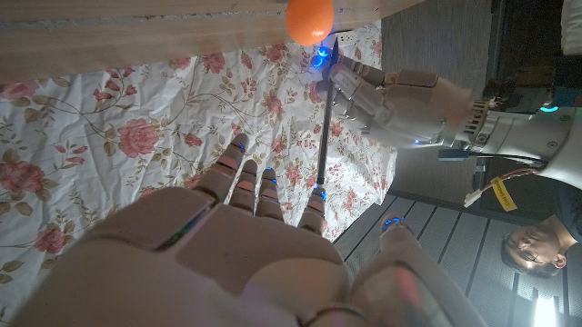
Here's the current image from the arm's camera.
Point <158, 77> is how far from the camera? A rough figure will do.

0.49 meters

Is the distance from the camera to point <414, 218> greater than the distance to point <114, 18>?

Yes

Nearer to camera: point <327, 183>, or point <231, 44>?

Point <231, 44>

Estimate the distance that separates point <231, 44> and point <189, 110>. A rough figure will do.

0.19 meters

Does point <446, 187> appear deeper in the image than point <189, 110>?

Yes

